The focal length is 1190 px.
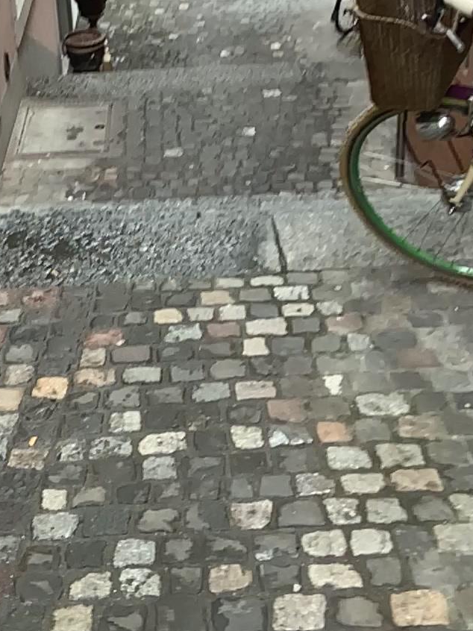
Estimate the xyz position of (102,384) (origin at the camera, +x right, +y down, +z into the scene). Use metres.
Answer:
(-0.35, 0.18, 3.11)

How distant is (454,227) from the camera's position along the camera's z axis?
12.2 feet

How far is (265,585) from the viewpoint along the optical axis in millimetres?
2405

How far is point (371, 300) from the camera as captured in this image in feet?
11.3

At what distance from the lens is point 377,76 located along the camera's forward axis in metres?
2.89

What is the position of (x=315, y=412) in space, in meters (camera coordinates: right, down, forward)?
(0.19, 0.23, 2.95)

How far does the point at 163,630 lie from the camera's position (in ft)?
7.55

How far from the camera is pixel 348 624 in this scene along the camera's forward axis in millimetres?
2302

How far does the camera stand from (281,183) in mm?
4607

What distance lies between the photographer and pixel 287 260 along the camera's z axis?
370cm

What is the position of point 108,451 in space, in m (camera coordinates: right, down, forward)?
(-0.30, 0.31, 2.83)

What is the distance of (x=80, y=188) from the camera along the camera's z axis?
4589mm
